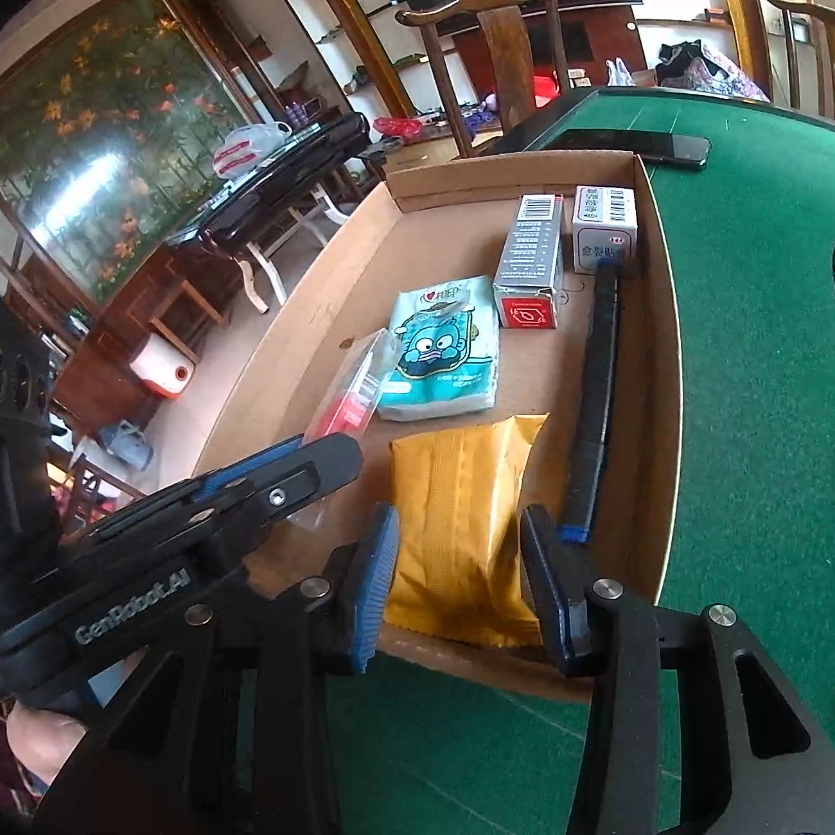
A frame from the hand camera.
Which arrow key, left or right, moves a cursor on this image from the teal cartoon tissue pack toward the long black bar?
right
Suppose the frame gets spun around a half turn. Would the long black bar then be to the right or left of the teal cartoon tissue pack?
left
If the two objects were actually the same size, which would look smaller in the image, the mustard-yellow foil packet @ column 461, row 514 or the teal cartoon tissue pack?
the teal cartoon tissue pack
Suppose both were swapped for identical balls at the same spots. Which ball would appear tinier, the mustard-yellow foil packet @ column 461, row 514 or the teal cartoon tissue pack?
the teal cartoon tissue pack
